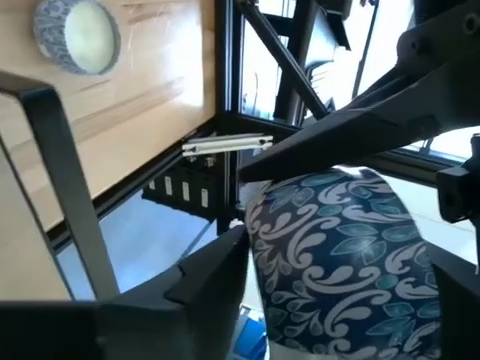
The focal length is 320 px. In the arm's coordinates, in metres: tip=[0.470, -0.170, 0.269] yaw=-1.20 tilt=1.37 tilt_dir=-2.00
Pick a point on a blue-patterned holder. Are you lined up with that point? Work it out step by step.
Blue-patterned holder: at (48, 19)
Spot straight below the gripper: left of the picture
Offset right in the picture ≈ 0.122 m
Offset up in the picture ≈ -0.055 m
Picture right, in the arm's axes = (cos(yaw), sin(yaw)) = (cos(-1.20), sin(-1.20)) = (0.362, -0.932)
Picture up, in the arm's axes = (-sin(yaw), cos(yaw)) = (0.932, 0.362)
Move = offset right · picture right + offset up · picture up = 0.122 · (0.362, -0.932) + (-0.055) · (0.932, 0.362) = (-0.007, -0.134) m
Goal = tip + move = (0.470, -0.170) + (-0.007, -0.134) = (0.463, -0.304) m
Distance to move = √((-0.007)² + (-0.134)²) = 0.134 m
Lined up (within 0.02 m)? 0.134 ≥ 0.02, so no
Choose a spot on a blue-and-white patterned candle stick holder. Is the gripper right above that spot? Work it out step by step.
Blue-and-white patterned candle stick holder: at (77, 34)
Spot straight below the gripper: left of the picture
Offset right in the picture ≈ 0.127 m
Offset up in the picture ≈ -0.069 m
Picture right, in the arm's axes = (cos(yaw), sin(yaw)) = (cos(-1.20), sin(-1.20)) = (0.362, -0.932)
Picture up, in the arm's axes = (-sin(yaw), cos(yaw)) = (0.932, 0.362)
Move = offset right · picture right + offset up · picture up = 0.127 · (0.362, -0.932) + (-0.069) · (0.932, 0.362) = (-0.018, -0.143) m
Goal = tip + move = (0.470, -0.170) + (-0.018, -0.143) = (0.452, -0.313) m
Distance to move = √((-0.018)² + (-0.143)²) = 0.144 m
Lined up (within 0.02 m)? 0.144 ≥ 0.02, so no
